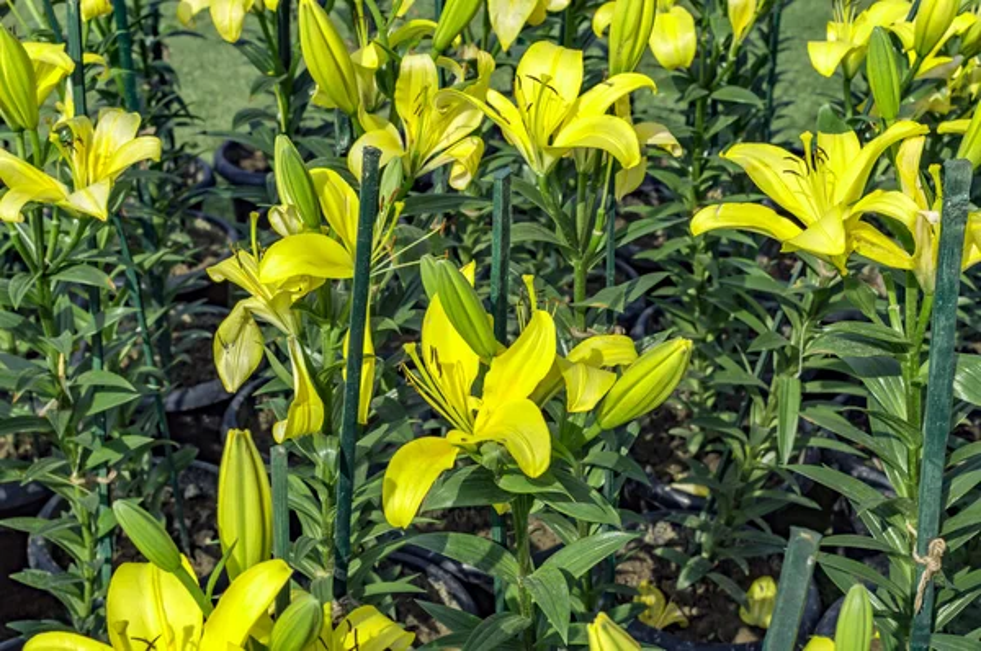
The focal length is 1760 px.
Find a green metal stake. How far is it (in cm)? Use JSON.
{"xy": [353, 373], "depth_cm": 146.2}
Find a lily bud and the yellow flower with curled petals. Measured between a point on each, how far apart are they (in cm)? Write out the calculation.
Lily bud: at (244, 504), depth ≈ 133.0 cm
Yellow flower with curled petals: at (468, 409), depth ≈ 146.9 cm
Difference across the image ≈ 18.0 cm
Depth difference = 146.9 − 133.0 = 13.9 cm
Total distance = √(difference across the image² + depth difference²) = √(18.0² + 13.9²) = 22.7 cm
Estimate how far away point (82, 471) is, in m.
2.212
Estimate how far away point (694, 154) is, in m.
2.558
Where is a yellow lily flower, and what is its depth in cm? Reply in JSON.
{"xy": [819, 198], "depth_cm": 179.7}
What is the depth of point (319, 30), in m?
1.803
